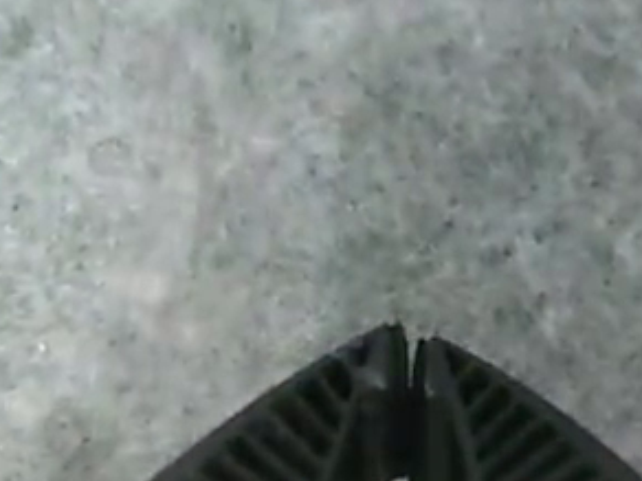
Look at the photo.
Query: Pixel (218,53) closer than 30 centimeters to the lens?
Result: yes
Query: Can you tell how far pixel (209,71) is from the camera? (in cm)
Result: I'd say 13.6 centimeters.
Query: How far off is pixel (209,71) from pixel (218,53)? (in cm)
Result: They're about 0.3 centimeters apart.
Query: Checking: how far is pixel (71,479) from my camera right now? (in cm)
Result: 14.5 centimeters from the camera.
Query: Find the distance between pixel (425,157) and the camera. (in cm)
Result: About 13.0 centimeters from the camera.
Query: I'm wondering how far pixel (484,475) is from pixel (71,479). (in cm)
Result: I'd say 6.7 centimeters.
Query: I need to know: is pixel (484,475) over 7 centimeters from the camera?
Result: yes
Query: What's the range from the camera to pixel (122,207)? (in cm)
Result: About 14.1 centimeters from the camera.
